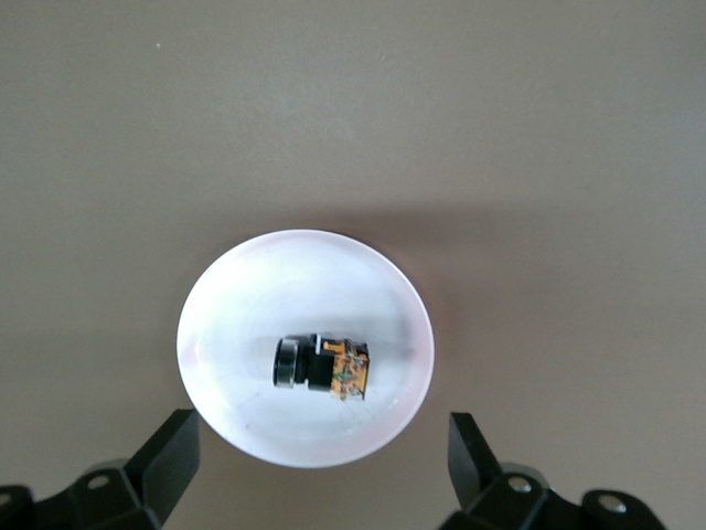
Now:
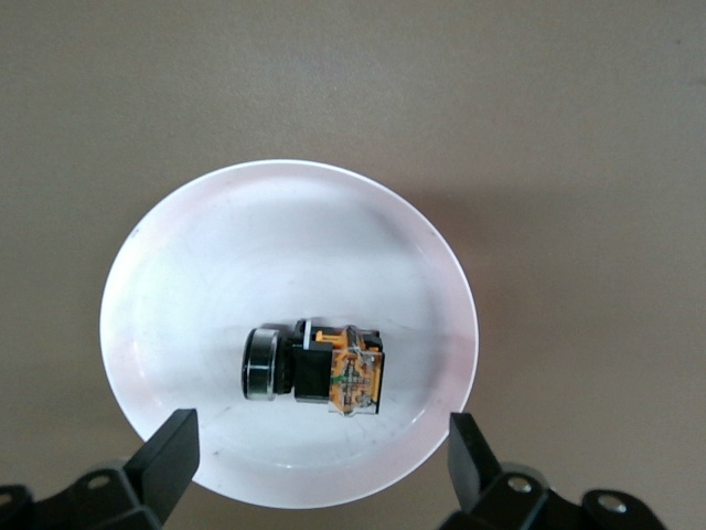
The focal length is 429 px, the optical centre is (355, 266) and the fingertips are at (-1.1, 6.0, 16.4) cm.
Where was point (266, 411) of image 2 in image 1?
[286, 396]
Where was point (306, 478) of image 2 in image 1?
[311, 446]
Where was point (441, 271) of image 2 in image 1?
[409, 305]
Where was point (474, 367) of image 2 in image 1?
[431, 371]
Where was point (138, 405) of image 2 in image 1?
[197, 388]
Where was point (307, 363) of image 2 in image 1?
[317, 363]
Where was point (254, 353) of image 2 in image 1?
[282, 356]
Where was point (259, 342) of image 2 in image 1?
[285, 348]
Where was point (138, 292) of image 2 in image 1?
[202, 310]
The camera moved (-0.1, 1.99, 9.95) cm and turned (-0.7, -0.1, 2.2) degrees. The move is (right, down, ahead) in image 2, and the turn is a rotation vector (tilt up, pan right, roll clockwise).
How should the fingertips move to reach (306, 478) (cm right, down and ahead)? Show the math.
In image 1: (311, 446)
Lens distortion: small
Without the rotation = (311, 446) rotated by (0.7, 0.1, -2.2) degrees = (319, 441)
Disparity in y = 441 - 478 = -37 px
Pixels from centre = 441 - 266 = 175 px
Depth = (focal length · move down - pixels from centre · move ahead) / disparity = (429 · 1.99 - 175 · 9.95) / (-37) = (853.71 - 1741.25) / (-37) = -887.54 / (-37) = 24.0 cm
Right of the camera = (x - centre x) · depth / focal length = (306 - 355) · 24.0 / 429 = -2.7 cm
Down from the camera = (y - centre y) · depth / focal length = (478 - 266) · 24.0 / 429 = 11.9 cm
From the fingertips = (right, down, depth) - fingertips = (-2.7, 11.9, 24.0) - (-1.1, 6.0, 16.4) = (-1.6, 5.9, 7.6) cm
If I closed now, would that point be between the fingertips? no
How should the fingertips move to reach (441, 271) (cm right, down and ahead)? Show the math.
In image 1: (409, 305)
Lens distortion: small
Without the rotation = (409, 305) rotated by (0.7, 0.1, -2.2) degrees = (411, 298)
Disparity in x = 411 - 441 = -30 px
Pixels from centre = 411 - 355 = 56 px
Depth = (focal length · move right - pixels from centre · move ahead) / disparity = (429 · (-0.1) - 56 · 9.95) / (-30) = (-42.9 - 557.2) / (-30) = -600.1 / (-30) = 20.0 cm
Right of the camera = (x - centre x) · depth / focal length = (441 - 355) · 20.0 / 429 = 4.0 cm
Down from the camera = (y - centre y) · depth / focal length = (271 - 266) · 20.0 / 429 = 0.2 cm
From the fingertips = (right, down, depth) - fingertips = (4.0, 0.2, 20.0) - (-1.1, 6.0, 16.4) = (5.1, -5.8, 3.6) cm
If I closed now, would that point be between the fingertips? no
